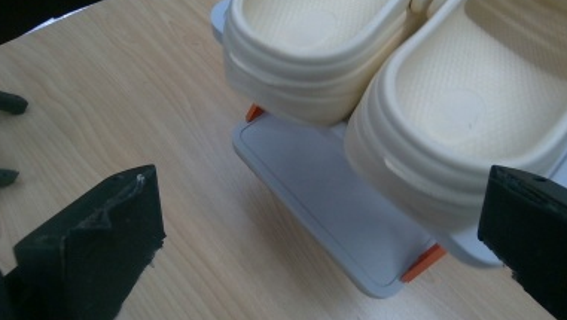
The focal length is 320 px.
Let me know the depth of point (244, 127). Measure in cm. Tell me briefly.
Maybe 37.7 centimeters.
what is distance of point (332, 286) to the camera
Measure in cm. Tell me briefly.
30.8 centimeters, roughly.
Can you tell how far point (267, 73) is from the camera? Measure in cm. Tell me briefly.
Around 16.9 centimeters.
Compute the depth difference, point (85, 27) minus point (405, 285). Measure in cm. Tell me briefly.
By about 14.3 centimeters.
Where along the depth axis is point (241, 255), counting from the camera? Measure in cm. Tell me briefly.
Roughly 31.9 centimeters.
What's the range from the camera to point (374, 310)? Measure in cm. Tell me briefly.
Point (374, 310) sits about 29.9 centimeters away.
